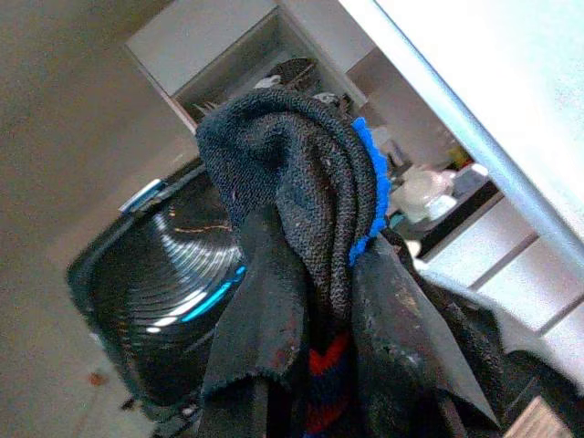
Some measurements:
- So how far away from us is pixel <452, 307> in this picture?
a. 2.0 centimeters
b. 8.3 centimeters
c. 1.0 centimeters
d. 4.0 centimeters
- b.
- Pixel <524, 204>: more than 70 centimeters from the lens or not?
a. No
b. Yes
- a.
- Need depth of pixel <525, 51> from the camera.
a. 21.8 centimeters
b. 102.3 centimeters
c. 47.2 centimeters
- a.
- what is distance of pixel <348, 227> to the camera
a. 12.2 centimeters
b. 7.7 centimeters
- b.
